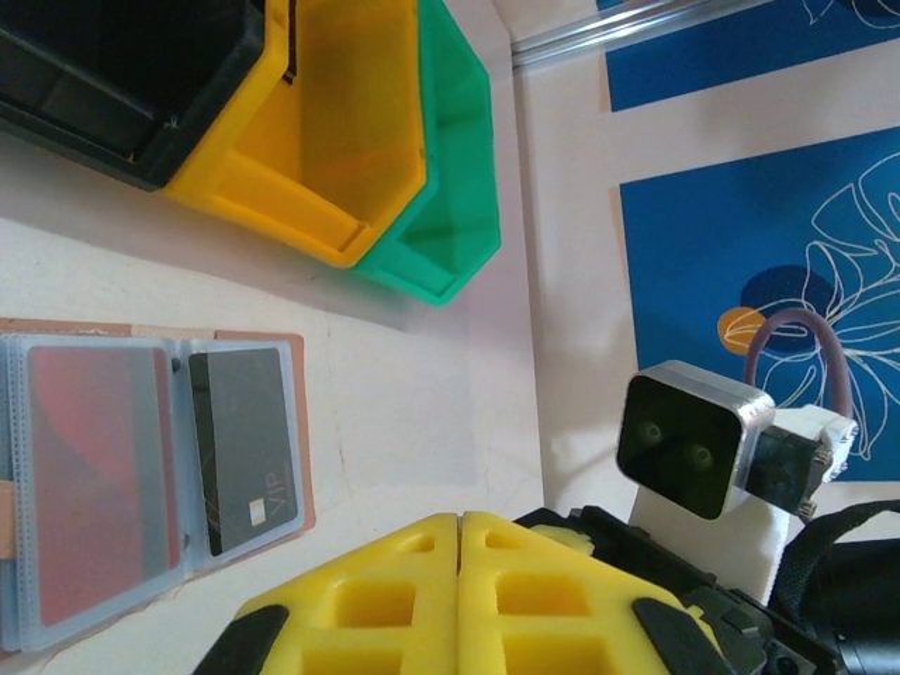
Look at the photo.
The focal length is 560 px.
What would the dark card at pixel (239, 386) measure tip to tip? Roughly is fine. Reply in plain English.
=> End to end, the dark card at pixel (239, 386) spans about 85 millimeters.
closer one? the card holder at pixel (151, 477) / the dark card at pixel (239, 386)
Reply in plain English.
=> Comparing the card holder at pixel (151, 477) with the dark card at pixel (239, 386), the nearer to the camera is the card holder.
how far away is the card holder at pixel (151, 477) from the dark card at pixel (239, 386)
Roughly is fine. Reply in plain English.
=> Measured point to point, the dark card at pixel (239, 386) and the card holder at pixel (151, 477) are 57 millimeters apart.
